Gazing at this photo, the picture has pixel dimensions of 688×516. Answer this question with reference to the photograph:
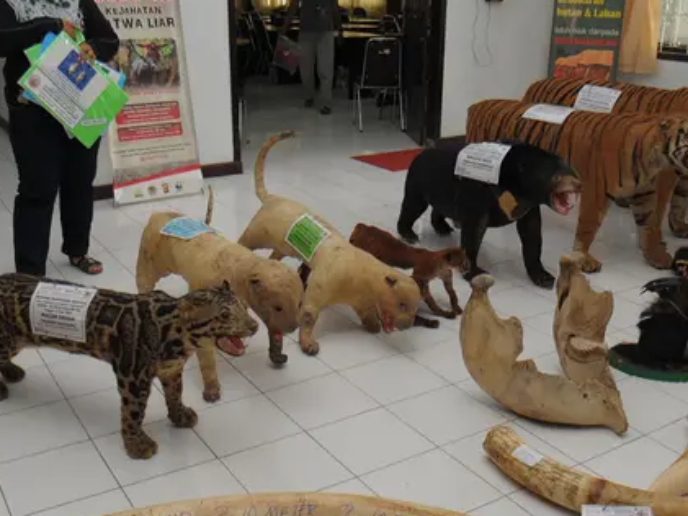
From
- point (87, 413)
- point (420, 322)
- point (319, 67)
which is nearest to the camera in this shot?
point (87, 413)

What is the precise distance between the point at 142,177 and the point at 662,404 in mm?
3754

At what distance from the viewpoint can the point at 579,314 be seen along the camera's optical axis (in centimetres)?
255

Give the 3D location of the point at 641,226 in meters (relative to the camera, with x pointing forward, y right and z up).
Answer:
(4.18, 1.64, 0.17)

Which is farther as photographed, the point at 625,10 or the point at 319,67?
the point at 319,67

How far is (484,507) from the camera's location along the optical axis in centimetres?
216

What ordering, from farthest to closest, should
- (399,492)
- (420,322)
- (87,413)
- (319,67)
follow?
(319,67) → (420,322) → (87,413) → (399,492)

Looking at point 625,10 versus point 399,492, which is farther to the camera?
point 625,10

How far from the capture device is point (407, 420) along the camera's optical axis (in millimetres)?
2619

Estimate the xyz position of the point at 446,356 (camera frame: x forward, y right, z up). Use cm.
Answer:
(309, 42, -40)

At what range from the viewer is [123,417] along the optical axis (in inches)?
92.4

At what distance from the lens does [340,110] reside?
8.66 meters

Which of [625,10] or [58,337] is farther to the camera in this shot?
[625,10]

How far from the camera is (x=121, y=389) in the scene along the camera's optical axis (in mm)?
2307

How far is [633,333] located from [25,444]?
2.45 metres

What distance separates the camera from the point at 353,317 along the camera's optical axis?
3.48 m

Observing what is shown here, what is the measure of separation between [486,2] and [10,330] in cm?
536

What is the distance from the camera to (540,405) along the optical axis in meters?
2.52

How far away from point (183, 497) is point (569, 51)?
5.71 meters

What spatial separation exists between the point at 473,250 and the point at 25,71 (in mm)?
2221

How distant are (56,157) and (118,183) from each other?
154cm

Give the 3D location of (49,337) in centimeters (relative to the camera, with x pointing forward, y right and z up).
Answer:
(239, -92, -25)

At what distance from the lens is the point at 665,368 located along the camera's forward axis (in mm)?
2871
